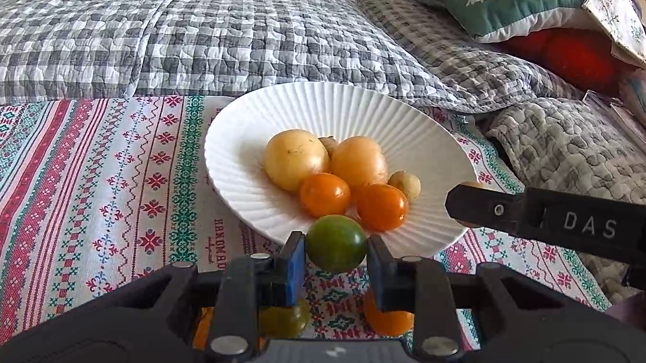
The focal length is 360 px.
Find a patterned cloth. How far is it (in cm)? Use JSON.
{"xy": [83, 196], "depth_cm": 21.8}
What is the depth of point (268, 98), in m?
0.316
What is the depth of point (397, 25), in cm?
63.7
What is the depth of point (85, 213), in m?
0.206
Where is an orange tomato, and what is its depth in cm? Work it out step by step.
Location: (382, 204)
Opposite edges: (356, 207), (408, 207)
Size in pixels = 408 - 356 = 52 px
True size ~ 3.4 cm
Depth = focal length * true size / size in pixels = 360 * 3.4 / 52 = 23.5 cm
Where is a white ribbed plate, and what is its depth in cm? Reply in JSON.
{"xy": [413, 144], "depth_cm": 32.0}
